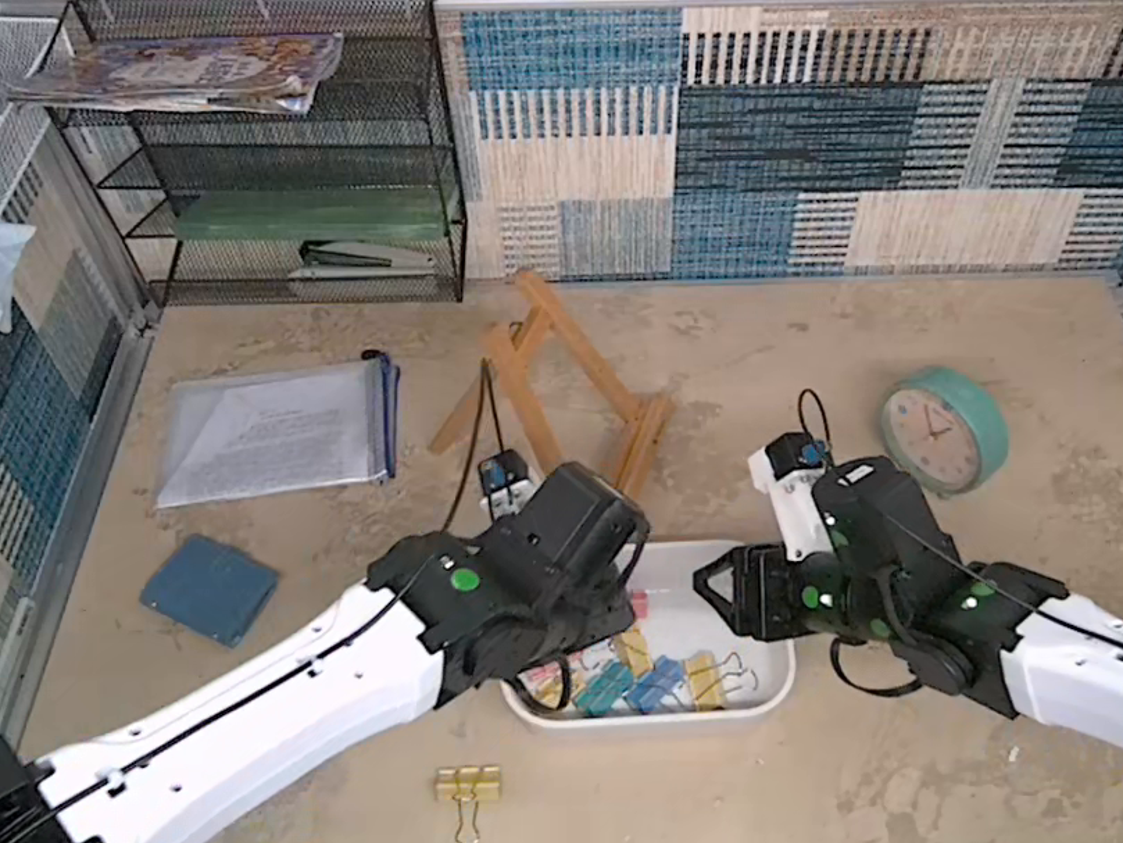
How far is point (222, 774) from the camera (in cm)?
45.6
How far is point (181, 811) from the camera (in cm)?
43.6
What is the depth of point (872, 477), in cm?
67.7
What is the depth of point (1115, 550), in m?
1.007
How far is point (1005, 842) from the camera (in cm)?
84.4
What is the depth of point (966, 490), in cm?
100.4
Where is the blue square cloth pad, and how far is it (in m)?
(218, 590), 0.980 m
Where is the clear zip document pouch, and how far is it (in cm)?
(333, 424), 108.9 cm
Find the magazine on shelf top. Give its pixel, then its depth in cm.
(167, 72), 89.1 cm
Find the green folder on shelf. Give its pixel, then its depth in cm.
(367, 215), 98.5 cm
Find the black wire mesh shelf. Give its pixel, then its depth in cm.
(331, 200), 115.1 cm
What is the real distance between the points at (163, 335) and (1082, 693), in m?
1.020
